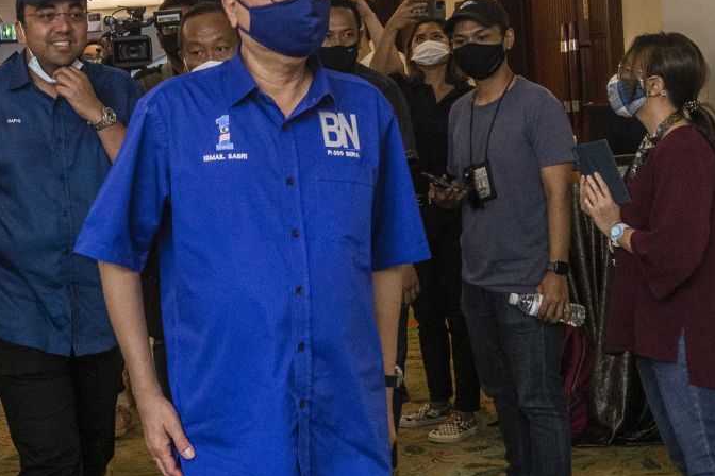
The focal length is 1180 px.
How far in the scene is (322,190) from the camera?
6.18ft

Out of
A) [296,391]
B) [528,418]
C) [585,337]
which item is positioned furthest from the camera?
[585,337]

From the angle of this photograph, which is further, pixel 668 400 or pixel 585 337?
pixel 585 337

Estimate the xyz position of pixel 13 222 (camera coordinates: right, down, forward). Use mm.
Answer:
(-838, -38, 2844)

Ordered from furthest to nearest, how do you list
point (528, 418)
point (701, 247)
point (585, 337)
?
point (585, 337)
point (528, 418)
point (701, 247)

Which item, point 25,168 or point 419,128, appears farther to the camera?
point 419,128

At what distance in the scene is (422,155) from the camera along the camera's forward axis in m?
4.77

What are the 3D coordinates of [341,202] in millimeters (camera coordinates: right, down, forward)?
(-27, -57, 1901)

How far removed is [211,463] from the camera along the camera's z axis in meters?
1.85

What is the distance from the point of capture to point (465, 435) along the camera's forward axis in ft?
15.5

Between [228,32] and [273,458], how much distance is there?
1.89 metres

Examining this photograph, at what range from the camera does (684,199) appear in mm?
2609

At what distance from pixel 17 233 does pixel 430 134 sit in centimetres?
225

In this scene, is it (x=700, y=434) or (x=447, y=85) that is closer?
(x=700, y=434)

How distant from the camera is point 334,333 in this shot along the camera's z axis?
187 centimetres

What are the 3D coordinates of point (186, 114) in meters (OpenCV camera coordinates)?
(-0.27, -0.20, 1.89)

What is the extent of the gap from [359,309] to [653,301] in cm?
105

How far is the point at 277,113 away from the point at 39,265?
1.18 metres

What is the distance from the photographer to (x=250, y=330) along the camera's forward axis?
1.83m

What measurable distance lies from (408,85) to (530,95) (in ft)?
5.03

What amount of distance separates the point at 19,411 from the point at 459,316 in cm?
227

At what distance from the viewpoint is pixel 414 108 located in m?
4.81

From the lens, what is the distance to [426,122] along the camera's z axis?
4761 millimetres
